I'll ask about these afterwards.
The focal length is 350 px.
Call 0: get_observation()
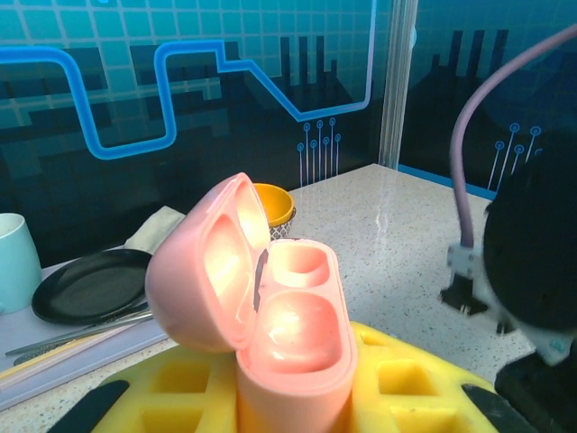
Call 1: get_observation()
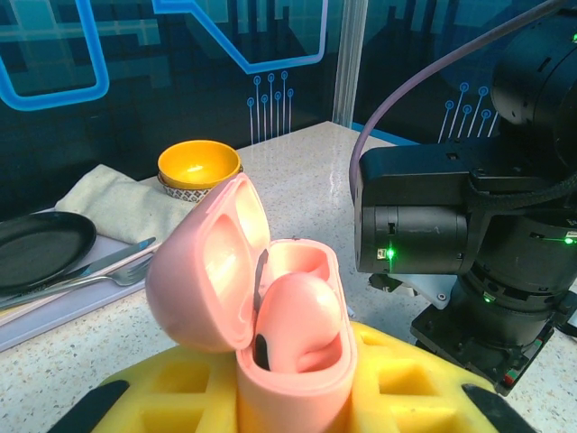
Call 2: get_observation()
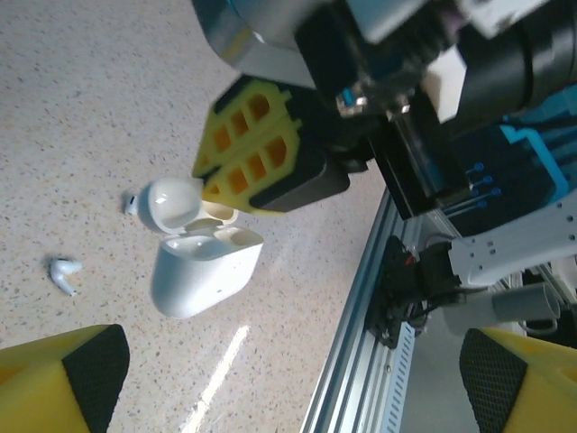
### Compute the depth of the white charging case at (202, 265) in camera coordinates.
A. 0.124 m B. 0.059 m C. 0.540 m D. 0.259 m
A

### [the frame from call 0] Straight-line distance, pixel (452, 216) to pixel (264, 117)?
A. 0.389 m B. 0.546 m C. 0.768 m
A

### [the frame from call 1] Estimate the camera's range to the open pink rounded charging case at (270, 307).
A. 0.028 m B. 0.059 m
B

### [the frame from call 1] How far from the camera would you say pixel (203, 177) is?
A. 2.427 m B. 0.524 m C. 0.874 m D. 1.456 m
B

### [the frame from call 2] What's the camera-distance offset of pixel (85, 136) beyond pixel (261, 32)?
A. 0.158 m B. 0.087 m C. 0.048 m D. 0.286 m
D

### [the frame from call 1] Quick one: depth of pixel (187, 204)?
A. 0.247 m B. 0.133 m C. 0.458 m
C

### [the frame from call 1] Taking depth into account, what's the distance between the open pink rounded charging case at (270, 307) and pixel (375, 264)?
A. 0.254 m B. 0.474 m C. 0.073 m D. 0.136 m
D

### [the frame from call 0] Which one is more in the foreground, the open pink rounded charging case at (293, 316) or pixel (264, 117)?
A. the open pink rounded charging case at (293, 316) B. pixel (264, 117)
A

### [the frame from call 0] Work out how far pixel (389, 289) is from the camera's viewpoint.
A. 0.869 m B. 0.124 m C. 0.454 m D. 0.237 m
C

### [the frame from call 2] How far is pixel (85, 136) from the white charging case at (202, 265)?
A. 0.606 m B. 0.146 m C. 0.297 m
C

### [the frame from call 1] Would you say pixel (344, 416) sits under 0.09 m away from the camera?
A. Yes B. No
A

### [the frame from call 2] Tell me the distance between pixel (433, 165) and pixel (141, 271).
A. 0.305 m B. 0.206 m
A

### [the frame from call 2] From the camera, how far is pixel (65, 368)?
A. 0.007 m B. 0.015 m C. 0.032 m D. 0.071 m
D

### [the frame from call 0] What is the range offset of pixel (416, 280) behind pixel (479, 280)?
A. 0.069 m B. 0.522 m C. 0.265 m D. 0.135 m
C

